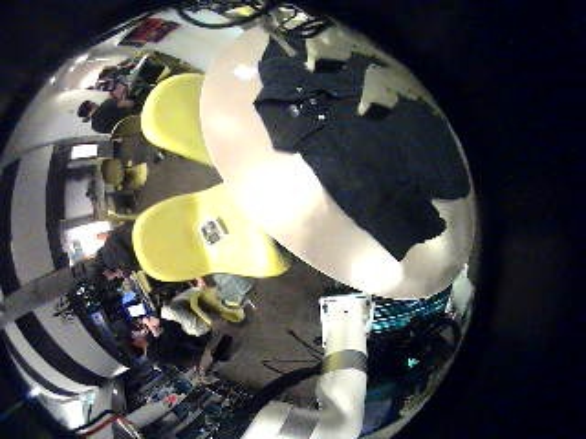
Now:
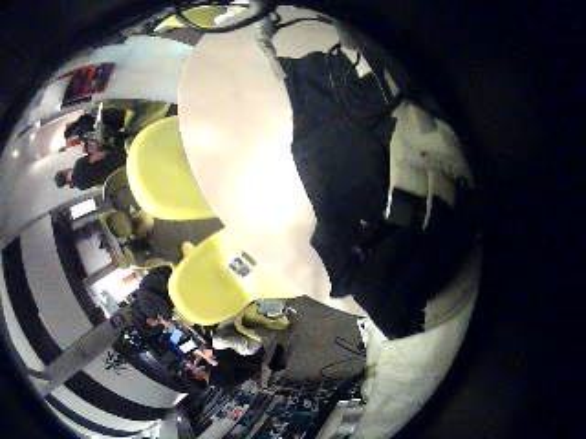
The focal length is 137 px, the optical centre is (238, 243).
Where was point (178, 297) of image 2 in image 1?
[139, 239]
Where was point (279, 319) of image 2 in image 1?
[235, 310]
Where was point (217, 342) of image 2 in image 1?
[165, 311]
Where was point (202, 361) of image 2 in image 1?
[146, 330]
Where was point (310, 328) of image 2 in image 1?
[264, 328]
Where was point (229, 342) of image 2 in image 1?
[177, 315]
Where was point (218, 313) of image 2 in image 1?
[174, 272]
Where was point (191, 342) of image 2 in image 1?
[141, 307]
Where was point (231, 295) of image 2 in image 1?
[193, 258]
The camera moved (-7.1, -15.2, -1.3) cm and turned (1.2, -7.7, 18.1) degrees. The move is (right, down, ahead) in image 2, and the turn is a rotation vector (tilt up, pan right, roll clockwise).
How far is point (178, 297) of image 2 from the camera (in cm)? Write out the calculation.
Same point in image 1: (139, 239)
Lens distortion: too large to triangulate
Estimated depth ≈ 65.0 cm
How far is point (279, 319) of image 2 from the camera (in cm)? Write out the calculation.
Same point in image 1: (235, 310)
Lens distortion: too large to triangulate
Estimated depth ≈ 142.2 cm
